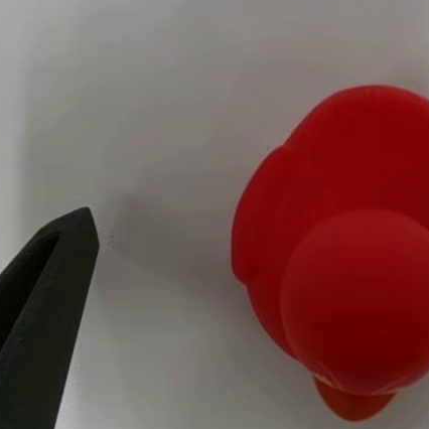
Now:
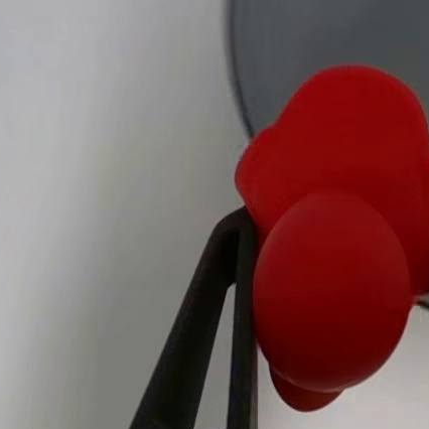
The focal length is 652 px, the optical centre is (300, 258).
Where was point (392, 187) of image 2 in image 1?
on the gripper
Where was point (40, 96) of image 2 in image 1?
out of view
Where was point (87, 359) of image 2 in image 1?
out of view
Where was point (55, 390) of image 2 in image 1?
out of view
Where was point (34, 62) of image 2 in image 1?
out of view
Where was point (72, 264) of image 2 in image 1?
out of view
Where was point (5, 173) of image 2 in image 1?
out of view
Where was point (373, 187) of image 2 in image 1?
on the gripper
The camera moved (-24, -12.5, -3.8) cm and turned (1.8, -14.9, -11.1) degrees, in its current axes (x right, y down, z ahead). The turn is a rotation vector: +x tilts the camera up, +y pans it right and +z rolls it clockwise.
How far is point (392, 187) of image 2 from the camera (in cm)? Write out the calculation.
Match in image 1: it moves with the camera, so can't triangulate
Depth ≈ 10.6 cm
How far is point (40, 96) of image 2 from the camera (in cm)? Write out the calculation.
Match in image 1: out of view, so can't triangulate
Depth ≈ 28.2 cm
